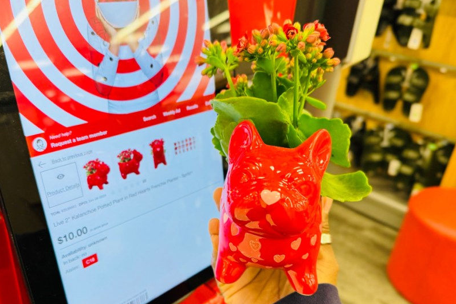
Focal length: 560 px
- Planning a pinch grasp on the red dog-shaped planter at pixel <272, 208>: how wide is it?
- around 7.9 cm
- To pick up the kalanchoe plant at pixel <282, 94>, how wide is it across?
- around 10.4 cm
- 20 cm of clearance, enough for the flower cluster at pixel <275, 62>?
- yes
- The kalanchoe plant at pixel <282, 94> is how far from the camera?
- around 39.6 cm
